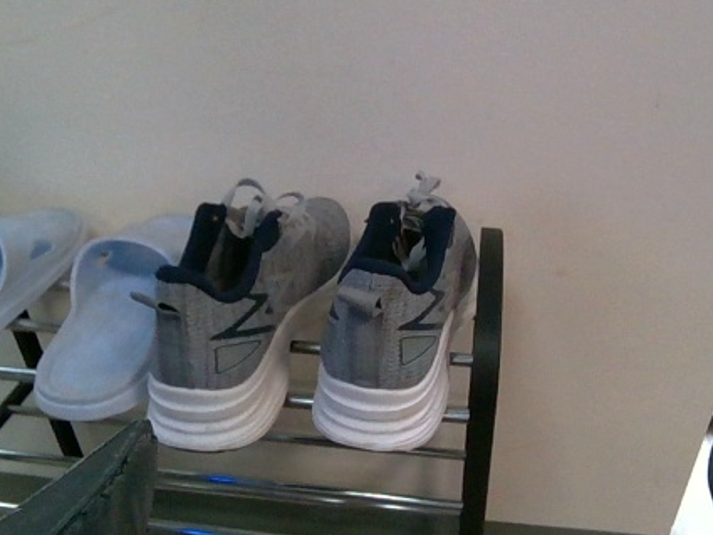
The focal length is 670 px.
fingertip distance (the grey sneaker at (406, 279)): 32 cm.
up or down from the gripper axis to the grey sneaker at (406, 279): Down.
